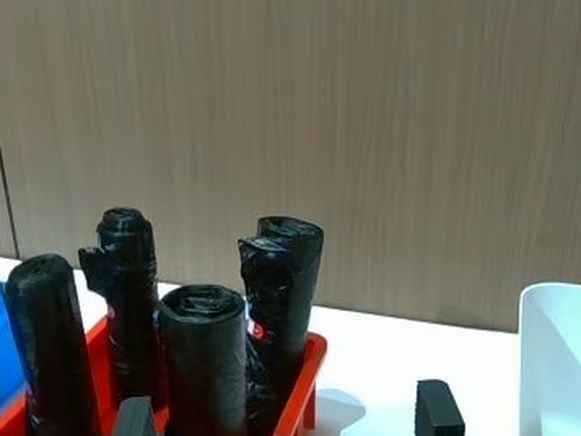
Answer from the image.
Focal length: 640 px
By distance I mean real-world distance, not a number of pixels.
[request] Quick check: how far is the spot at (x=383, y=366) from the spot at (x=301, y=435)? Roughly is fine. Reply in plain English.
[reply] The actual distance between the spot at (x=383, y=366) and the spot at (x=301, y=435) is close to 5 in.
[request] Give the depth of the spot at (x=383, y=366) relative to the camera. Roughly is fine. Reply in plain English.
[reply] The range from the camera to the spot at (x=383, y=366) is 22 in.
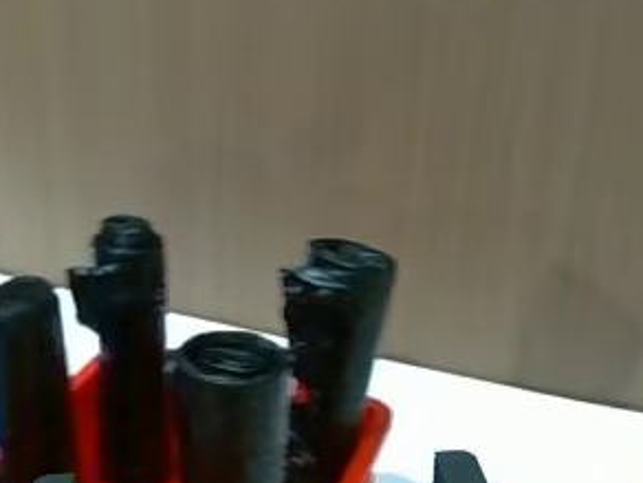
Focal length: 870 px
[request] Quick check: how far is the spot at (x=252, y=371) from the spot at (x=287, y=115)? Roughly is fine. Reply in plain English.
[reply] The actual distance between the spot at (x=252, y=371) and the spot at (x=287, y=115) is close to 12 in.
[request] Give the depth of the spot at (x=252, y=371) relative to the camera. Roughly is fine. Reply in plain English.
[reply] The range from the camera to the spot at (x=252, y=371) is 13 in.
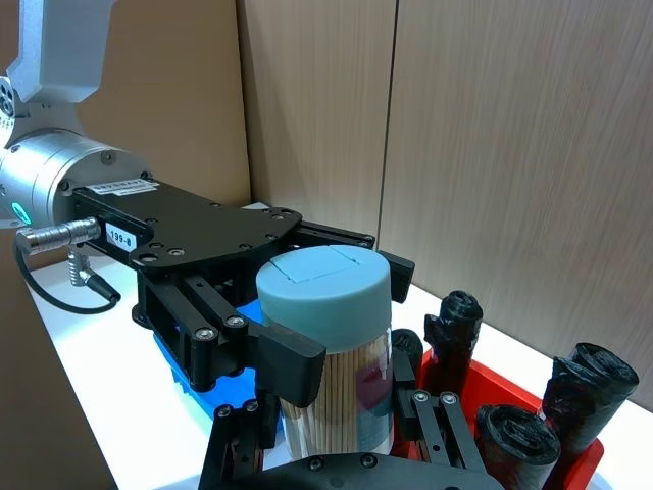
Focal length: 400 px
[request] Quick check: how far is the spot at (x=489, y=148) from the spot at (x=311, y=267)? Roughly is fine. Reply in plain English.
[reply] The actual distance between the spot at (x=489, y=148) and the spot at (x=311, y=267) is close to 18 in.
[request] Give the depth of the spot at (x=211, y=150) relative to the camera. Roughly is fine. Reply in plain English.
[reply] The range from the camera to the spot at (x=211, y=150) is 35 in.
